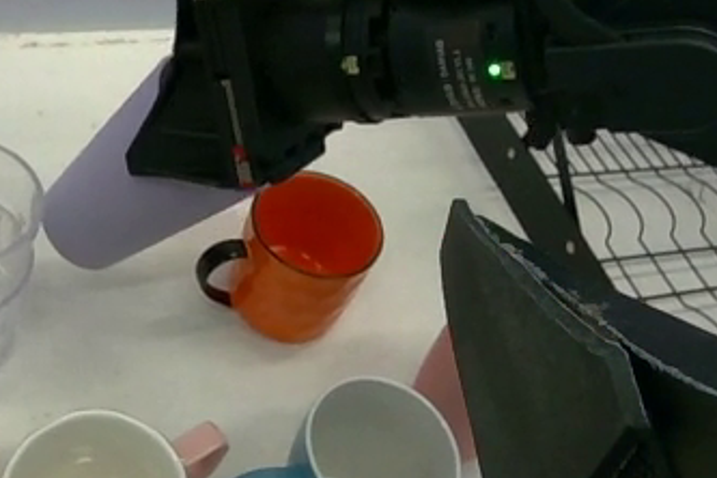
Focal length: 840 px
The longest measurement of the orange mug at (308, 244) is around 11 centimetres.
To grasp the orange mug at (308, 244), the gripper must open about 8 centimetres.
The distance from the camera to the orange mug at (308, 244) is 60 centimetres.
